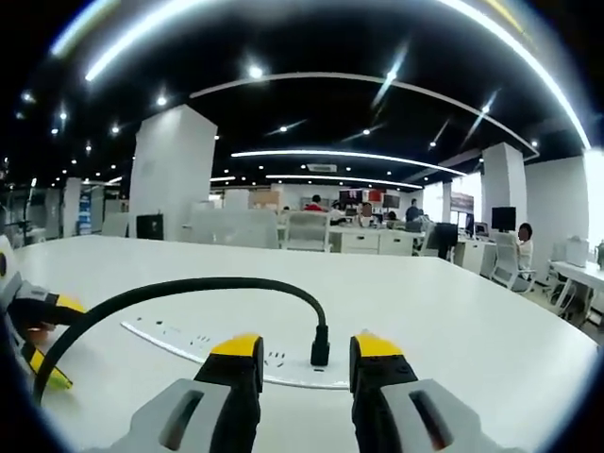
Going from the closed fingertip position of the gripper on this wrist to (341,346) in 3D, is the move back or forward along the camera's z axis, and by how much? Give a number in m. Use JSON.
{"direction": "forward", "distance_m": 0.071}

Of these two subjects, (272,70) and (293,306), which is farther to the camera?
(272,70)

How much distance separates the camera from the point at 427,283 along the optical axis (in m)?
0.406

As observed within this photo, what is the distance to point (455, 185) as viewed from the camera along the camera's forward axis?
4.523m

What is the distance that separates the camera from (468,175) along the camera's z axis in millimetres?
4129

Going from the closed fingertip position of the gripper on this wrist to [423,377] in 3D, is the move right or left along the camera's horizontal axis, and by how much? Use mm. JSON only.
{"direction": "right", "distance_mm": 103}

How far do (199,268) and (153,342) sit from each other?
321mm

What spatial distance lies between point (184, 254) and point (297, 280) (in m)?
0.434

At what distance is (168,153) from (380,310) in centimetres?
295.1

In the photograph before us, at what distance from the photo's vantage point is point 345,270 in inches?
20.54

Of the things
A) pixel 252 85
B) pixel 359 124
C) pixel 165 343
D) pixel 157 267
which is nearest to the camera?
pixel 165 343

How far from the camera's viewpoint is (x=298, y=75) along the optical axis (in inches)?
73.03

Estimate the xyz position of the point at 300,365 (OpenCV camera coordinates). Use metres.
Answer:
(-0.004, 0.122, 0.166)

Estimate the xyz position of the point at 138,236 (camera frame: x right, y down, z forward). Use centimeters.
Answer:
(-216.8, -4.0, 193.3)

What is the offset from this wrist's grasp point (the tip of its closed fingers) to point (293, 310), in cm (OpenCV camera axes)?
(-2.9, 5.1, 16.1)

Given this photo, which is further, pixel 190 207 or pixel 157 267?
pixel 190 207

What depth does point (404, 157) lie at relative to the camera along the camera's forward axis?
458.0 cm

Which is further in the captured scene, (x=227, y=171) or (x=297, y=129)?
(x=227, y=171)

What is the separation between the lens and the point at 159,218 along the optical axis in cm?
207.2

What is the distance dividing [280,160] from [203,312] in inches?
193.49

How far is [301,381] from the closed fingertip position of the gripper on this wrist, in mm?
73

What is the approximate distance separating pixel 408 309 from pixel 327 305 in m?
0.136

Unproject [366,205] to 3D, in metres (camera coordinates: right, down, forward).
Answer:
(1.314, -0.728, 4.080)

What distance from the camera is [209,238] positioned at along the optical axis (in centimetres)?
91.7

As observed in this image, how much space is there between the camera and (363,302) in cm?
31.9

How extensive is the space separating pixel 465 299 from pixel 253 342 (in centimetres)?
41.3

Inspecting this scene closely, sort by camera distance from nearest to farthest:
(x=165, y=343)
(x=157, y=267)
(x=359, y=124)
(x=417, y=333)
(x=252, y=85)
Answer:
(x=165, y=343) < (x=417, y=333) < (x=157, y=267) < (x=252, y=85) < (x=359, y=124)
